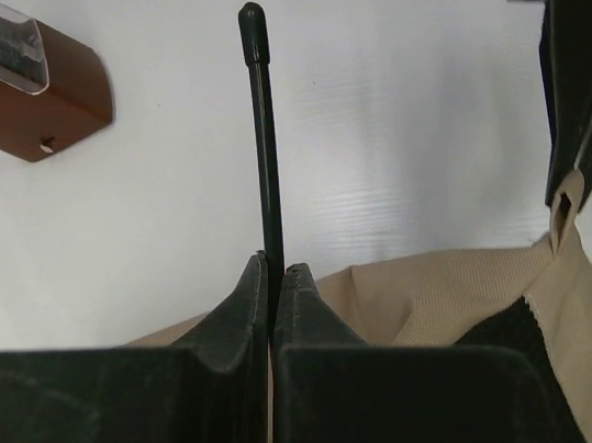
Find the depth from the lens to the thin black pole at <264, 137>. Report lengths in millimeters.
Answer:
119 mm
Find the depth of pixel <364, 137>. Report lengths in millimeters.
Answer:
349 mm
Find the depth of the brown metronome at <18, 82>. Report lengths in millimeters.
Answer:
341 mm
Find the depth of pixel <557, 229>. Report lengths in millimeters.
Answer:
159 mm
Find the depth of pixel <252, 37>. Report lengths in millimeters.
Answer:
113 mm
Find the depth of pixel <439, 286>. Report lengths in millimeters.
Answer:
171 mm
